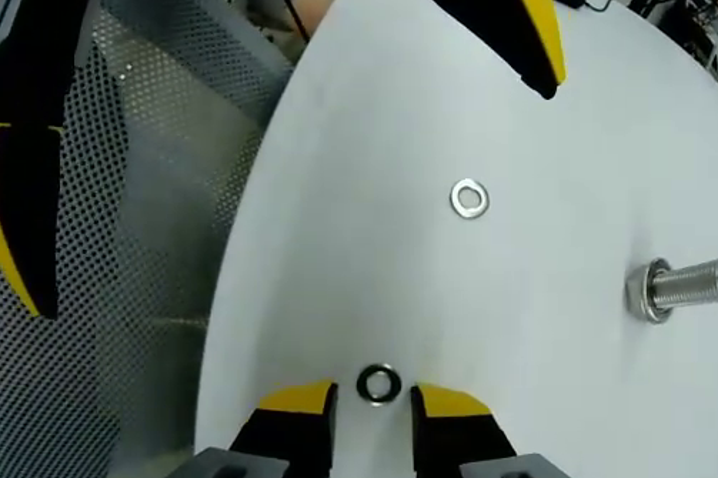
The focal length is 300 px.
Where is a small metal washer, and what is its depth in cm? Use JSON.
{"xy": [476, 211], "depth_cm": 13.6}
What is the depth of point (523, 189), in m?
0.136
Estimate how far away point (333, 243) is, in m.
0.139
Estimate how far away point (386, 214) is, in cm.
13.9
